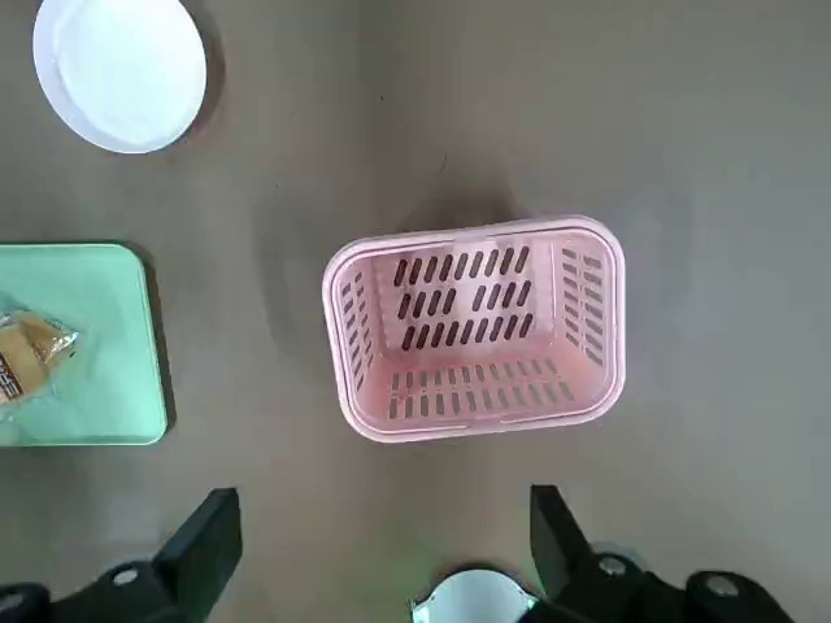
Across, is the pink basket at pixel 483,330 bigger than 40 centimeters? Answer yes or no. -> no
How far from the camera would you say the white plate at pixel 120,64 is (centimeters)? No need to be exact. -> 55
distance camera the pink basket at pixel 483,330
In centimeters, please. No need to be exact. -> 62
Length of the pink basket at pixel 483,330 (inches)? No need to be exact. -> 11
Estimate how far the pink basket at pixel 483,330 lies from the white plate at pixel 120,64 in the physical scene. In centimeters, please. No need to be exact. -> 51
